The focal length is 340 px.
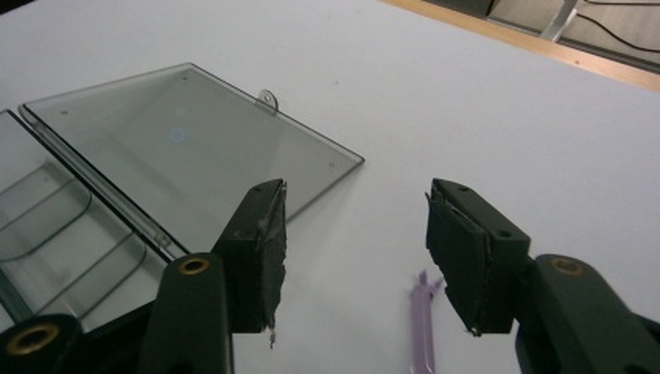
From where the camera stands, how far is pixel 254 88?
0.27 m

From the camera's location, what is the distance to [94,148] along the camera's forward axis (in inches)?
9.56

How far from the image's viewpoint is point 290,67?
288 mm

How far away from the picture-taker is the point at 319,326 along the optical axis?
17.0 cm

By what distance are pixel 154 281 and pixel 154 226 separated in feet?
0.16

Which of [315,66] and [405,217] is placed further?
[315,66]

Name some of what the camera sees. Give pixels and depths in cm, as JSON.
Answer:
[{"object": "thin purple strip", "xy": [424, 328], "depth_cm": 16.4}]

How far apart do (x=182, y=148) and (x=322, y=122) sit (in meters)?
0.10

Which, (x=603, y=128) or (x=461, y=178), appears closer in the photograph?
(x=461, y=178)

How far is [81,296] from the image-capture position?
0.593 ft

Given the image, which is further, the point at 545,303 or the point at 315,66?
the point at 315,66

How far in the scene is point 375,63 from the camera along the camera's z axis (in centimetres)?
28.8

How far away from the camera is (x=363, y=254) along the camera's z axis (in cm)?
19.1

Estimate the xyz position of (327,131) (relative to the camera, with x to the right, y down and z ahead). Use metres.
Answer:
(-0.001, -0.040, 0.245)

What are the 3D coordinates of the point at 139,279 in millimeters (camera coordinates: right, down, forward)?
(-105, 51, 185)

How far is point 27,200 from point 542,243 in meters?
0.32

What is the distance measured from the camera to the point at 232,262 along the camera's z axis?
0.07 metres

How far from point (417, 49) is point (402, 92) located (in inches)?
2.39
